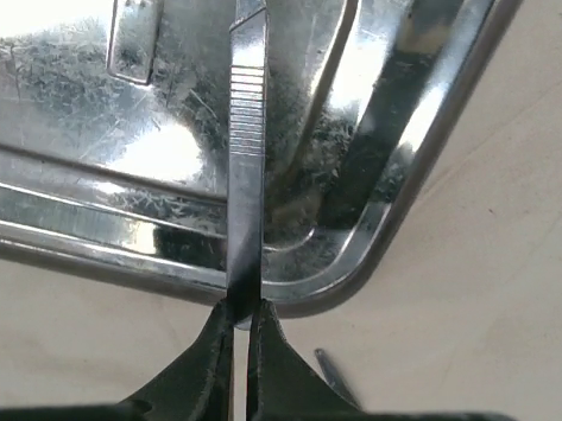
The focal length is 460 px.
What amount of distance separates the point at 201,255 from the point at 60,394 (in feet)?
0.344

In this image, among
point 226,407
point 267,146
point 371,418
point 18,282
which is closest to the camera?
point 371,418

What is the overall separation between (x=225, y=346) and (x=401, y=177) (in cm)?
8.1

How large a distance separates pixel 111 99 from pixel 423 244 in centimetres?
11.3

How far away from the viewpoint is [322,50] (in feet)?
0.425

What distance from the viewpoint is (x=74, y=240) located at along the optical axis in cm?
15.9

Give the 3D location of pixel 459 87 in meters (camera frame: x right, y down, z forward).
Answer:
(0.051, -0.036, 0.135)

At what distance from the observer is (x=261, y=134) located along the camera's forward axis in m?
0.114

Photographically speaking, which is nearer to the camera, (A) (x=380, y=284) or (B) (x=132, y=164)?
(B) (x=132, y=164)

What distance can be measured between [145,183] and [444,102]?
0.313 ft

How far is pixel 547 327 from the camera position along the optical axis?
0.619 feet

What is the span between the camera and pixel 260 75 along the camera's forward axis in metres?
0.109

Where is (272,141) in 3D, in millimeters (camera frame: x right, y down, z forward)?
(-3, -21, 143)

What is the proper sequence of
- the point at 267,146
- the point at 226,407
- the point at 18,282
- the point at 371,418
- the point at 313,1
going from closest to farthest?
1. the point at 371,418
2. the point at 226,407
3. the point at 313,1
4. the point at 267,146
5. the point at 18,282

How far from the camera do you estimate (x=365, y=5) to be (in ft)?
0.407

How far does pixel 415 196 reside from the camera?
15.3 cm

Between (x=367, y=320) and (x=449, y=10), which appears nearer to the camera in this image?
(x=449, y=10)

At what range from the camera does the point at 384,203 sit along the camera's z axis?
0.504 ft

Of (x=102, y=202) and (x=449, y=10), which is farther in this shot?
(x=102, y=202)

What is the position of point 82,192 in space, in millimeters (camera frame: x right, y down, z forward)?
(-65, -6, 150)

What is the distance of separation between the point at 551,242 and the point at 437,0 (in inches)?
3.81

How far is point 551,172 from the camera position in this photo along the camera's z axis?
151 mm

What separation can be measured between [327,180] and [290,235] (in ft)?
0.079
